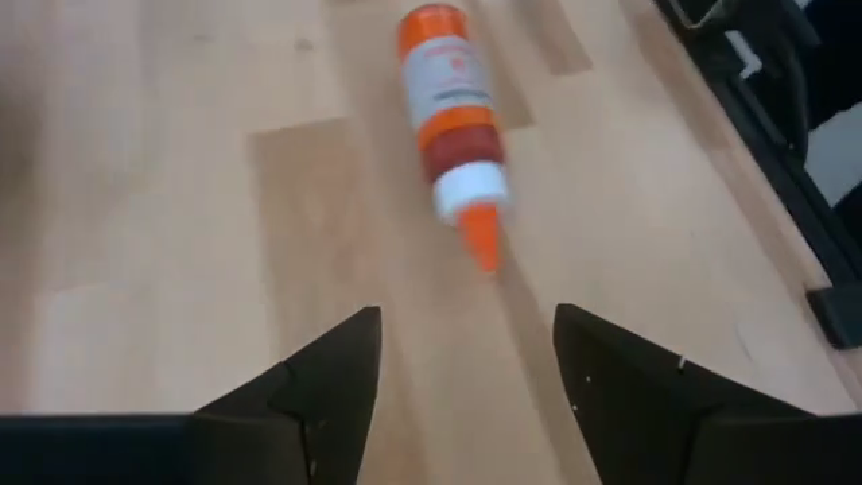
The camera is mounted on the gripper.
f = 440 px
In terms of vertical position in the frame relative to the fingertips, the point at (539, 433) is further down.
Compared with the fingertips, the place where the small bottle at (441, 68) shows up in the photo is higher.
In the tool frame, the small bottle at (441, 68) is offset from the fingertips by 1cm left, 6cm up and 10cm forward.
